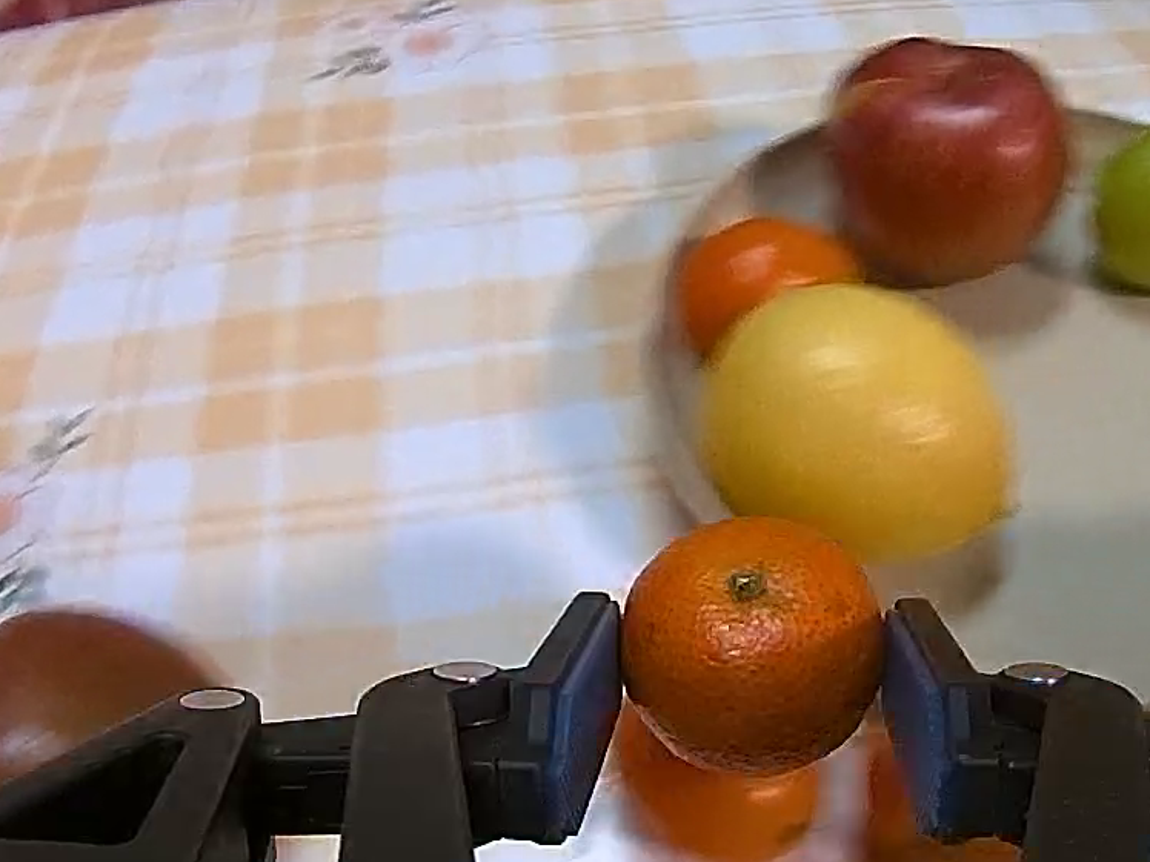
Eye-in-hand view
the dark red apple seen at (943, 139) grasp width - 58 mm.
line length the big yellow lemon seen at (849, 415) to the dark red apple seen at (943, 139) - 85 mm.
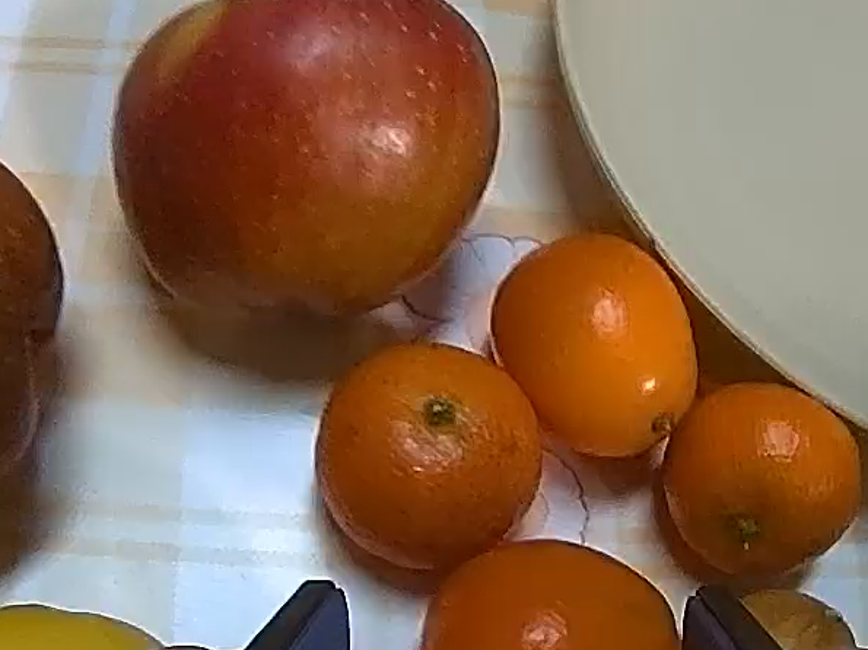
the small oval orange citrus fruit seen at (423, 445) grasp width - 36 mm.
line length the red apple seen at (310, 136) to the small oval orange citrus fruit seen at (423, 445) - 51 mm.
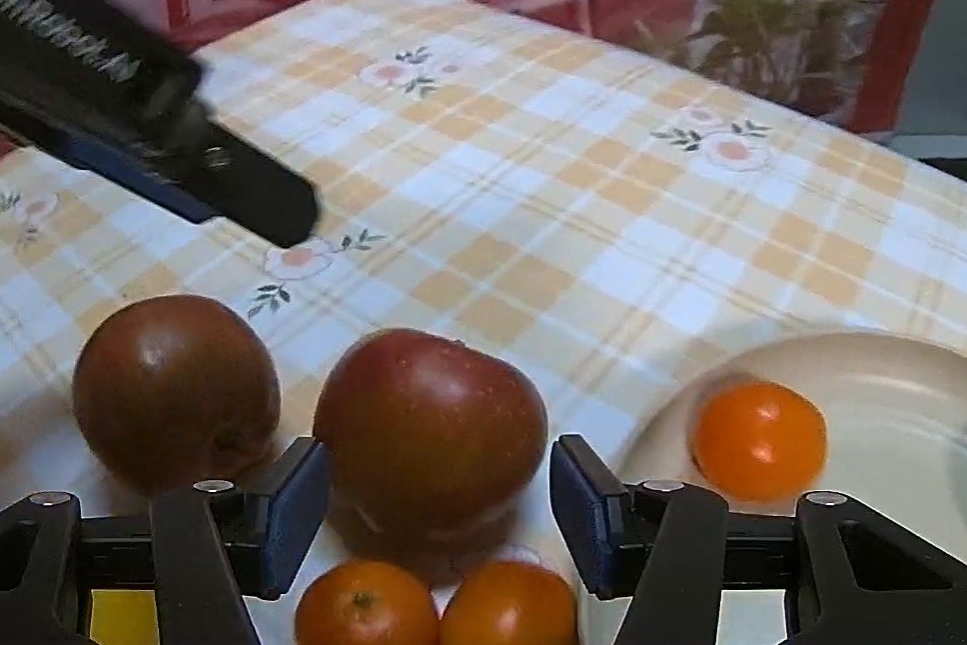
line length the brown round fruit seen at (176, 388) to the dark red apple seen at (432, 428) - 74 mm.
